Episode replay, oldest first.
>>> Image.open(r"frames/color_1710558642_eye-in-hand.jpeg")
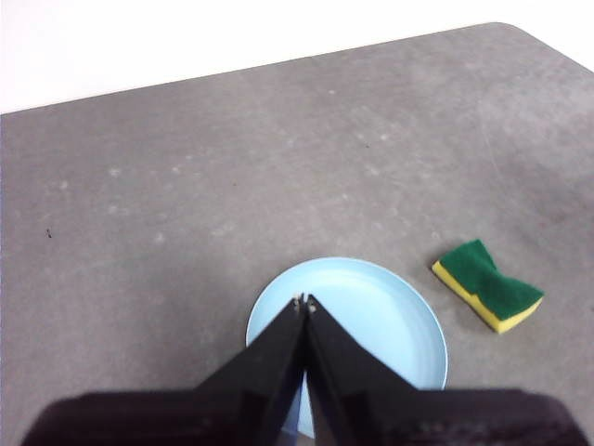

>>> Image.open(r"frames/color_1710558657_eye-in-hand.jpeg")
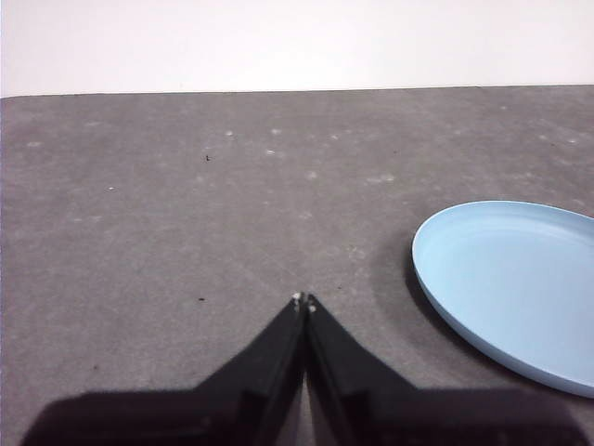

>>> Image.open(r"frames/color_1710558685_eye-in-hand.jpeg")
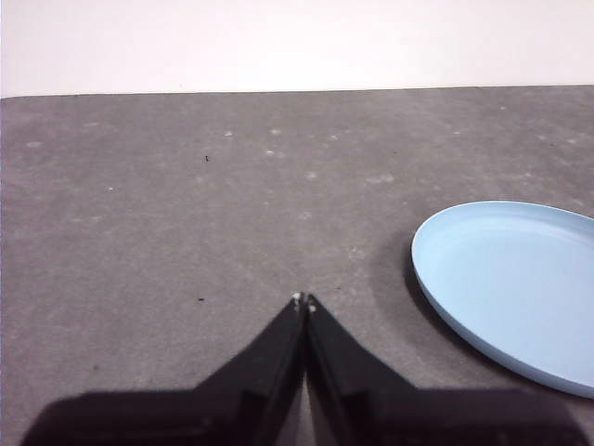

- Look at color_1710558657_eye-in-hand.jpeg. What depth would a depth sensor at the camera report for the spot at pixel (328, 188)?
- 45.7 cm
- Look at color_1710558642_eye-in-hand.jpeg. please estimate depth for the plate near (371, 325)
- 46.0 cm
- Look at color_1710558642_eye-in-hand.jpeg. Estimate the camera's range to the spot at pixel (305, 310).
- 11.6 cm
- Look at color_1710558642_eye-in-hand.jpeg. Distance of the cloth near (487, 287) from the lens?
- 47.7 cm
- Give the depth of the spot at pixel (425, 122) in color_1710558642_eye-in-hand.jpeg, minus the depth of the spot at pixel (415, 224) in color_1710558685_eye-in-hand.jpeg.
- 34.3 cm
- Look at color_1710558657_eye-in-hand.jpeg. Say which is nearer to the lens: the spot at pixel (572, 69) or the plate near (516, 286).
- the plate near (516, 286)
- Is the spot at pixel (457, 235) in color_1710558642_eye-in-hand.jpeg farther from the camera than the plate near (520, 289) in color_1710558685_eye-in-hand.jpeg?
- yes
